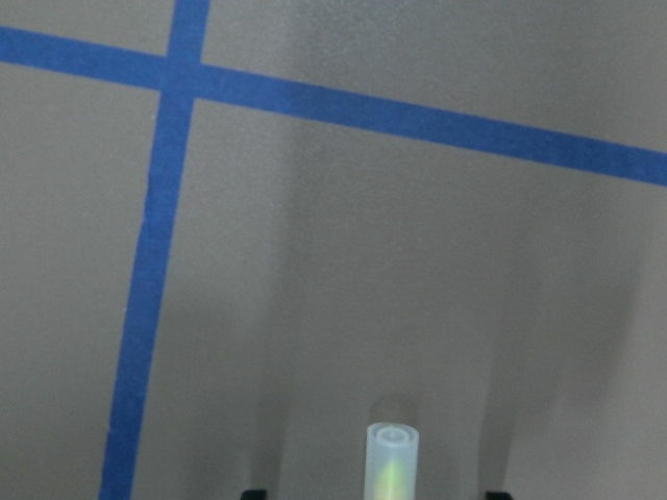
Measured from the camera, the spot at pixel (647,151) is one hundred fifty-one millimetres away.
The depth of the spot at pixel (655,315) is one hundred fifty-six millimetres.
In the real scene, the spot at pixel (655,315) and the spot at pixel (96,238) are separated by one hundred seventy-nine millimetres, point to point.
The spot at pixel (96,238) lies at roughly one hundred forty-six millimetres from the camera.
As far as I can tell, the spot at pixel (482,342) is one hundred fifty-four millimetres from the camera.
The distance from the camera to the spot at pixel (253,134) is one hundred forty-five millimetres.
The spot at pixel (295,458) lies at roughly one hundred fifty-five millimetres from the camera.
The distance between the lens and the spot at pixel (238,224) is one hundred forty-seven millimetres.
